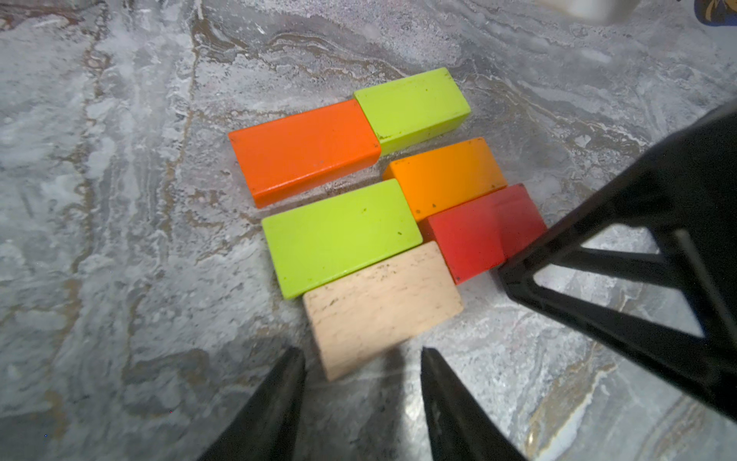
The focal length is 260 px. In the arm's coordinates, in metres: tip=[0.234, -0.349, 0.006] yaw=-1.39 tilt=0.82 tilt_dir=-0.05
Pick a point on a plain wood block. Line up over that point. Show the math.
Plain wood block: pixel (382, 307)
Where the gripper would land: (363, 363)
Offset right in the image ≈ 0.003 m
Offset up in the image ≈ 0.019 m
Image right, in the arm's axes = (cos(yaw), sin(yaw)) = (cos(-1.39), sin(-1.39)) = (0.180, -0.984)
Image up, in the arm's axes = (-sin(yaw), cos(yaw)) = (0.984, 0.180)
Move = offset right × image right + offset up × image up = 0.003 × (0.180, -0.984) + 0.019 × (0.984, 0.180) = (0.019, 0.000) m
Target = tip + move = (0.234, -0.349) + (0.019, 0.000) = (0.253, -0.349) m
Distance to move = √(0.019² + 0.000²) = 0.019 m
Lined up before the move (within 0.02 m)? 0.019 < 0.02, so yes
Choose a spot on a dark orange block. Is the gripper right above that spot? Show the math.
Dark orange block: pixel (303, 150)
Where the gripper would land: (363, 363)
Offset right in the image ≈ -0.027 m
Offset up in the image ≈ 0.074 m
Image right, in the arm's axes = (cos(yaw), sin(yaw)) = (cos(-1.39), sin(-1.39)) = (0.180, -0.984)
Image up, in the arm's axes = (-sin(yaw), cos(yaw)) = (0.984, 0.180)
Move = offset right × image right + offset up × image up = -0.027 × (0.180, -0.984) + 0.074 × (0.984, 0.180) = (0.068, 0.040) m
Target = tip + move = (0.234, -0.349) + (0.068, 0.040) = (0.302, -0.309) m
Distance to move = √(0.068² + 0.040²) = 0.079 m
Lined up (within 0.02 m)? 0.079 ≥ 0.02, so no
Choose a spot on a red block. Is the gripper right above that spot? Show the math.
Red block: pixel (479, 231)
Where the gripper would land: (363, 363)
Offset right in the image ≈ 0.046 m
Offset up in the image ≈ 0.046 m
Image right, in the arm's axes = (cos(yaw), sin(yaw)) = (cos(-1.39), sin(-1.39)) = (0.180, -0.984)
Image up, in the arm's axes = (-sin(yaw), cos(yaw)) = (0.984, 0.180)
Move = offset right × image right + offset up × image up = 0.046 × (0.180, -0.984) + 0.046 × (0.984, 0.180) = (0.054, -0.037) m
Target = tip + move = (0.234, -0.349) + (0.054, -0.037) = (0.288, -0.386) m
Distance to move = √(0.054² + (-0.037)²) = 0.065 m
Lined up (within 0.02 m)? 0.065 ≥ 0.02, so no
